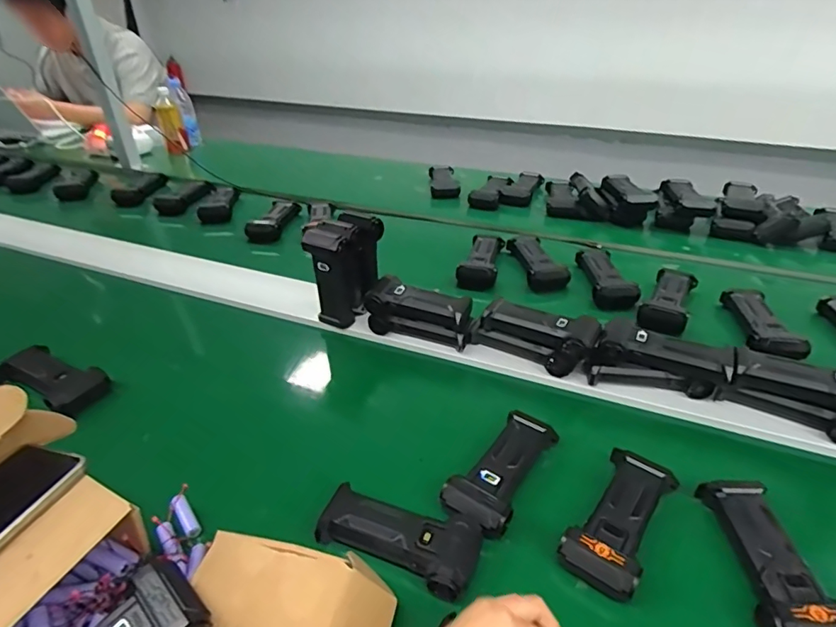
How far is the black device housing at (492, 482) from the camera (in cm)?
56.2
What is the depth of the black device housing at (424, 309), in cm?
76.6
